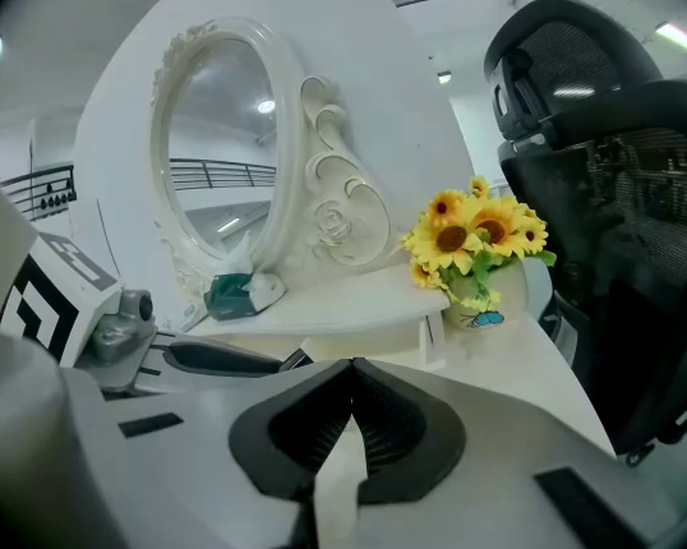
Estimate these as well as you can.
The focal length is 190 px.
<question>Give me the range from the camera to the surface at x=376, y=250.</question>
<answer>About 293 mm.</answer>
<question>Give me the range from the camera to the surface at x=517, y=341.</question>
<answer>About 173 mm.</answer>
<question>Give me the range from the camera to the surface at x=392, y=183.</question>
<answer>About 285 mm.</answer>
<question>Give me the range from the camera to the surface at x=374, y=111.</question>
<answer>About 249 mm.</answer>
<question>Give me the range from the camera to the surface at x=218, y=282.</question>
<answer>About 320 mm.</answer>
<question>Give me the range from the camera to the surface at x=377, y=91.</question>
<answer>About 233 mm.</answer>
